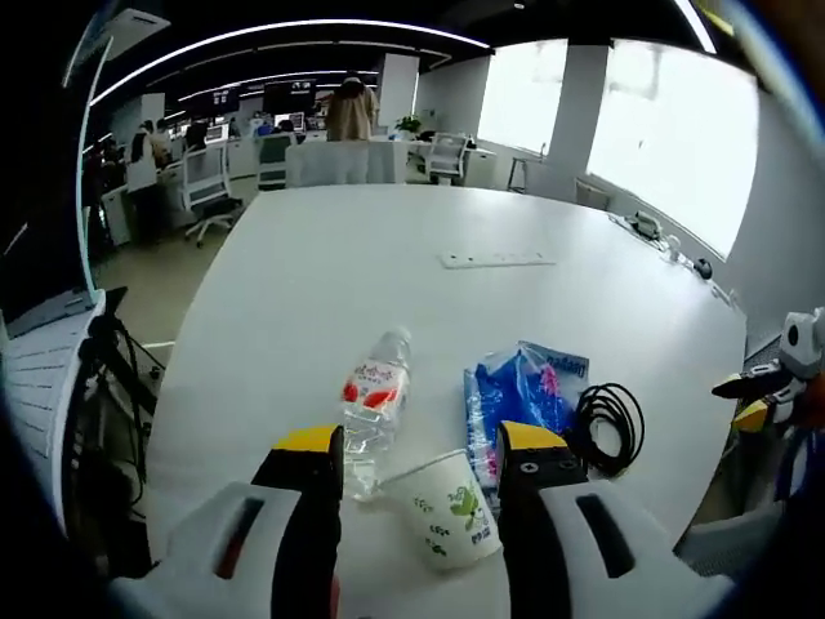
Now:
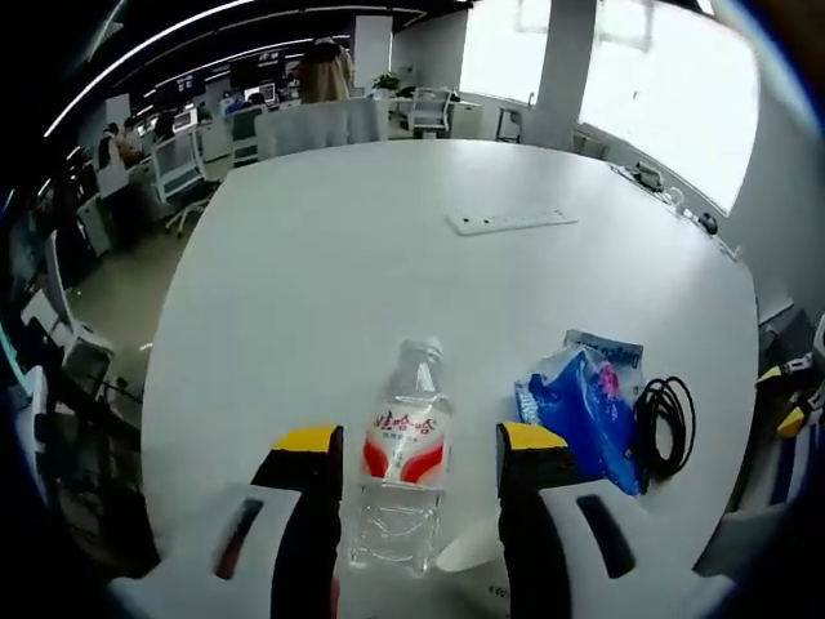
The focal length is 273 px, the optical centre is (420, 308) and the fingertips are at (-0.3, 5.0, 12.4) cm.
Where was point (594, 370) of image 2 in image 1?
[535, 370]
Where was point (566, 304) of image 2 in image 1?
[526, 326]
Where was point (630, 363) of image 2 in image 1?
[577, 372]
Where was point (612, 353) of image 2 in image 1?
[558, 362]
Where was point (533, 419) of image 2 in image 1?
[477, 401]
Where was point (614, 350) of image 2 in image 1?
[559, 359]
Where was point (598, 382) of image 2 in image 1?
[539, 380]
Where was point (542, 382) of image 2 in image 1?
[486, 372]
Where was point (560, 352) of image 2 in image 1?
[503, 351]
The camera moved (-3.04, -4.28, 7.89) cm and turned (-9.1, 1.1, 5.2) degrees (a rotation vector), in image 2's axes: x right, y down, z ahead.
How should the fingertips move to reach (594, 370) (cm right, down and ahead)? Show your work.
Same point in image 1: (535, 370)
Lens distortion: too large to triangulate
Estimated depth: about 20.4 cm
Right of the camera: about 15.6 cm
Down from the camera: about 5.6 cm
From the fingertips = (right, down, depth) - fingertips = (15.6, 5.6, 20.4) - (-0.3, 5.0, 12.4) = (15.9, 0.6, 8.0) cm
Would closing now pinch that exact spot? no
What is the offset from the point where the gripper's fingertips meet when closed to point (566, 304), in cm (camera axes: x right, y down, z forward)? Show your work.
Same point in image 1: (526, 326)
Lens distortion: too large to triangulate
Estimated depth: about 30.0 cm
Right of the camera: about 17.8 cm
Down from the camera: about -0.4 cm
From the fingertips = (right, down, depth) - fingertips = (17.8, -0.4, 30.0) - (-0.3, 5.0, 12.4) = (18.1, -5.4, 17.6) cm
Would closing now pinch that exact spot? no
